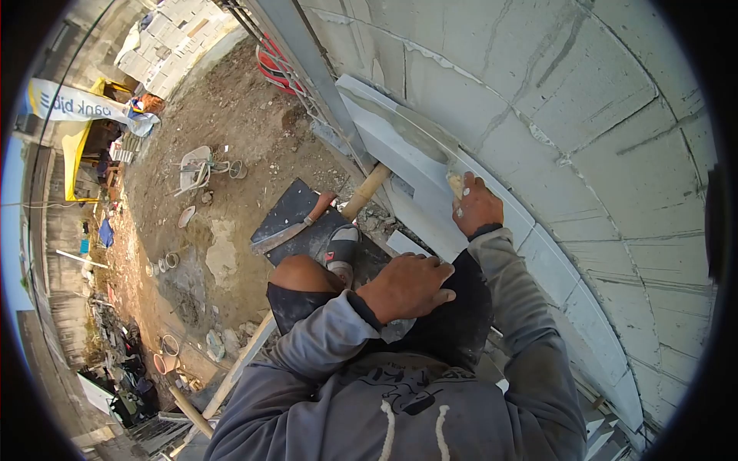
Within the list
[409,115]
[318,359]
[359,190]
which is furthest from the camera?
[359,190]

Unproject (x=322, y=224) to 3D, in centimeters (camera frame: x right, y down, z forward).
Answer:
(-13.6, -0.2, 79.6)

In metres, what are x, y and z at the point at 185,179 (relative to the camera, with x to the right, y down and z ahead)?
(-3.049, -0.771, 3.175)

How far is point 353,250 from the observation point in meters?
0.735

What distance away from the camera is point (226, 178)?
10.684 feet

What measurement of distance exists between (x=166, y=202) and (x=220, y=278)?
9.464 ft

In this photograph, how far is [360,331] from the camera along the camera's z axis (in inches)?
10.38

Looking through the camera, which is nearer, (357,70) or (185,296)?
(357,70)

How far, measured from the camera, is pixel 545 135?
0.797 ft

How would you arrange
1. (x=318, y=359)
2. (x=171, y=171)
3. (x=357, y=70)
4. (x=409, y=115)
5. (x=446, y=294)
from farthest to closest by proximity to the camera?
(x=171, y=171), (x=357, y=70), (x=409, y=115), (x=446, y=294), (x=318, y=359)

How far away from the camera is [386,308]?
26.3cm

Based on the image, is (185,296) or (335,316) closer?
(335,316)

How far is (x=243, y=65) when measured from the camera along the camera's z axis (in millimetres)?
3613

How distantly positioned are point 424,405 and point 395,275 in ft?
0.542

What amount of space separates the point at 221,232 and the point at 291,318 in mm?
3227

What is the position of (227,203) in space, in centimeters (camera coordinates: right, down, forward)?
(-209.3, -33.1, 322.9)

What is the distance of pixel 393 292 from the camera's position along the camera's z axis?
0.888 ft

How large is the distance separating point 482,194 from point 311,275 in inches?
12.02

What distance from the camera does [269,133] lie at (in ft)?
10.629

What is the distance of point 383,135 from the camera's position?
1.577ft

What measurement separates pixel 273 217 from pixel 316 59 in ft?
2.072

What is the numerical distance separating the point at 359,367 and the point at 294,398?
146 mm

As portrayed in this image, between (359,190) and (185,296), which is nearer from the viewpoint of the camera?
(359,190)
